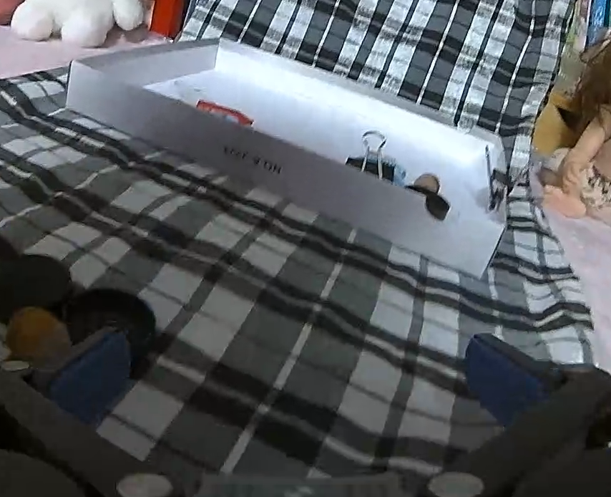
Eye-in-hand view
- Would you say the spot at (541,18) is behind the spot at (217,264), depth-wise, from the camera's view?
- yes
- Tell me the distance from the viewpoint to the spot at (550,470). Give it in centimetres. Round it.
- 6 centimetres
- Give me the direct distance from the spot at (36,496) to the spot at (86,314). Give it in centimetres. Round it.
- 13 centimetres
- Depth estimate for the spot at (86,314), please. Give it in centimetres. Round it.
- 18 centimetres
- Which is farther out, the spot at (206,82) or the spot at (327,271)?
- the spot at (206,82)
